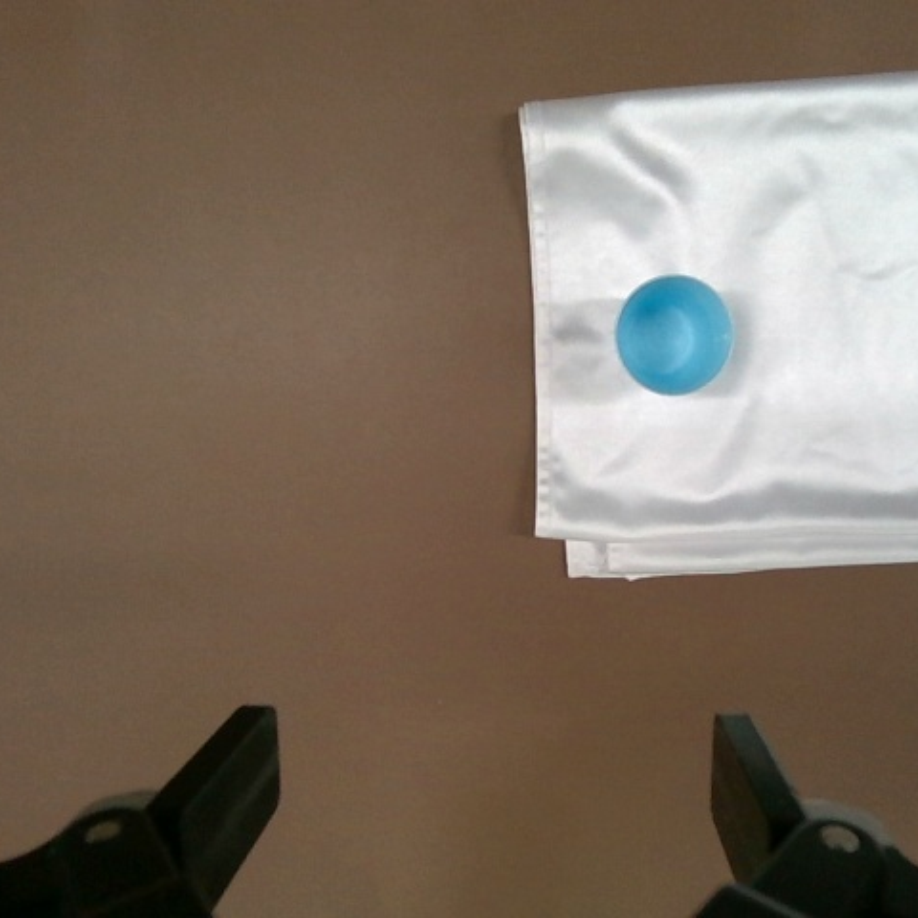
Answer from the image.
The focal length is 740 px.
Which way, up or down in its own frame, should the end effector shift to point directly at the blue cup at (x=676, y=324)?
Move the gripper up.
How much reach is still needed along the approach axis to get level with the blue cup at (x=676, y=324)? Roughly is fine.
About 31cm, forward only.
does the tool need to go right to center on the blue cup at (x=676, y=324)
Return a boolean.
true
